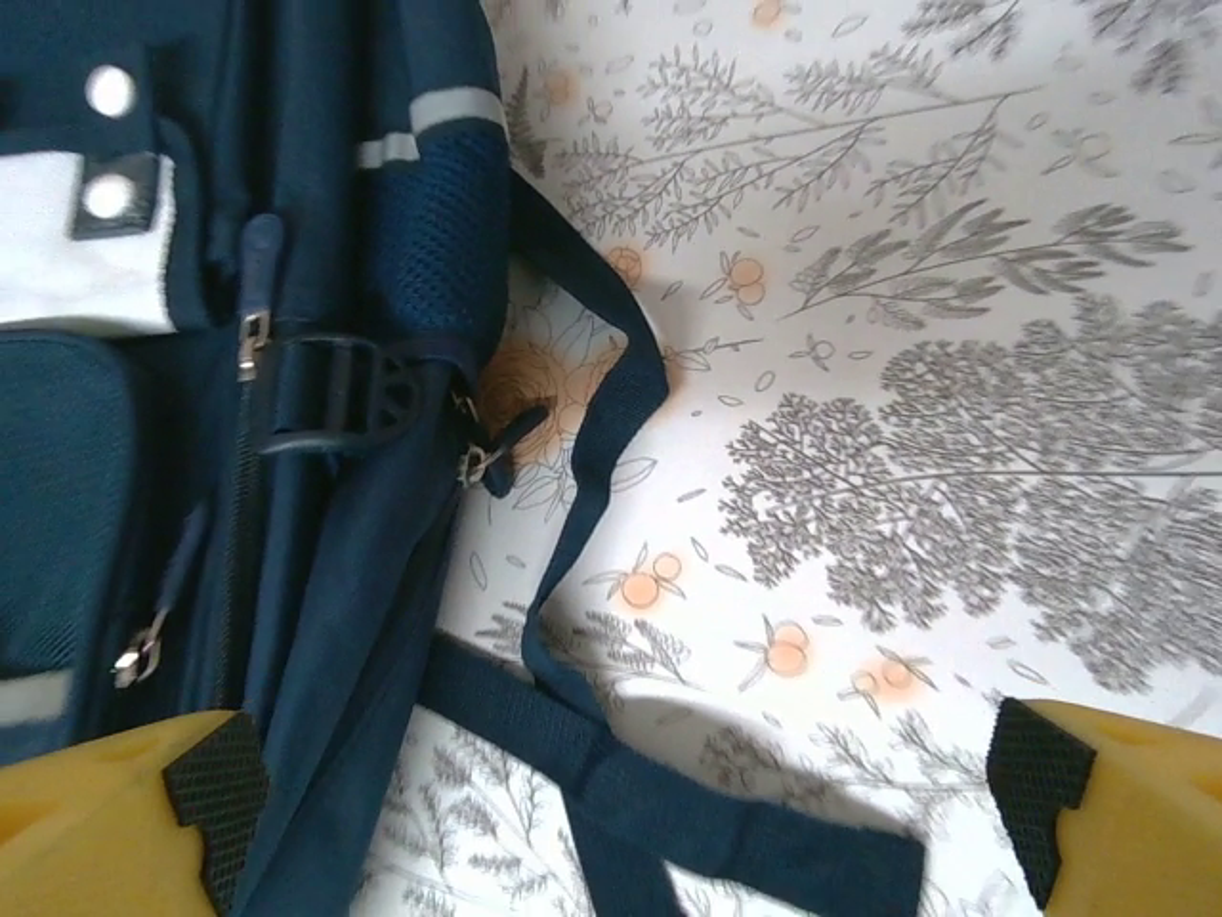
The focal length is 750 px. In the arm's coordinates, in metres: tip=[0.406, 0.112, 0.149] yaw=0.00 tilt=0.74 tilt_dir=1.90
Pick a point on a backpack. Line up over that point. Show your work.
Backpack: at (287, 383)
Going straight down, the gripper lands at: (752, 686)
Offset right in the image ≈ -0.097 m
Offset up in the image ≈ 0.076 m
Image right, in the arm's axes = (cos(yaw), sin(yaw)) = (cos(0.00), sin(0.00)) = (1.000, 0.000)
Image up, in the arm's axes = (-sin(yaw), cos(yaw)) = (0.000, 1.000)
Move = offset right * image right + offset up * image up = -0.097 * (1.000, 0.000) + 0.076 * (0.000, 1.000) = (-0.097, 0.076) m
Target = tip + move = (0.406, 0.112) + (-0.097, 0.076) = (0.309, 0.188) m
Length of the move = sqrt((-0.097)^2 + 0.076^2) = 0.123 m
Already lined up (within 0.02 m)? 0.123 >= 0.02, so no
